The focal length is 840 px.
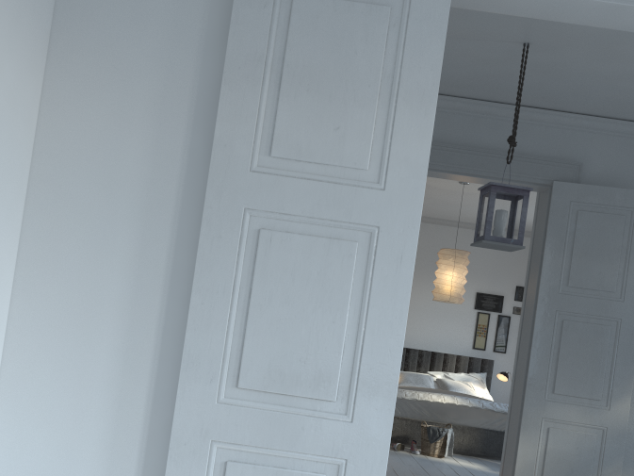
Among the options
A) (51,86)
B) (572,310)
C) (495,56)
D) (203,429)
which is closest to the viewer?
(203,429)

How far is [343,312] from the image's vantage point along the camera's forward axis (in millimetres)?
2551

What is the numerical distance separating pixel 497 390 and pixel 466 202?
9.62 ft

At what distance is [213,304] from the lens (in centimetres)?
254

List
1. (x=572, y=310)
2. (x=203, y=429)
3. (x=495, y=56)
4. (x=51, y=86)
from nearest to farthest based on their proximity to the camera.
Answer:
1. (x=203, y=429)
2. (x=51, y=86)
3. (x=495, y=56)
4. (x=572, y=310)

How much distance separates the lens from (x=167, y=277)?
2.62 m

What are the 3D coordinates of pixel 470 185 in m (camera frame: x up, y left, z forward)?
(0.54, -1.58, 8.73)

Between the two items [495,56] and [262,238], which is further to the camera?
[495,56]

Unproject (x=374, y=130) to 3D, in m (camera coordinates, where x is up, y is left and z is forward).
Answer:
(0.33, -0.18, 2.62)

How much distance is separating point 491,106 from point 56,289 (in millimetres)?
3843

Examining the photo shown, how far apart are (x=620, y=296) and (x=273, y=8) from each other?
3.78 metres

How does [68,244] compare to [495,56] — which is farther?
[495,56]

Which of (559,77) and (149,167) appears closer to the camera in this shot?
(149,167)

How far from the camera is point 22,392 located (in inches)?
101

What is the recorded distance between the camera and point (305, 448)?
2505 mm

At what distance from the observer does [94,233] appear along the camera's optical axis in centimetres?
262

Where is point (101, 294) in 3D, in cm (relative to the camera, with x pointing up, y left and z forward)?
(-18, 68, 261)

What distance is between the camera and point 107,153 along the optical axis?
2.65m

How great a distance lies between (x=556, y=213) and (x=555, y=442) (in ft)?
4.99

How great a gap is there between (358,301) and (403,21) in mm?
876

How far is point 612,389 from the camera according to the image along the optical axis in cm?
549

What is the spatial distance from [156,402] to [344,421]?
0.59 metres

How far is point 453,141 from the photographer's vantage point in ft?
19.0
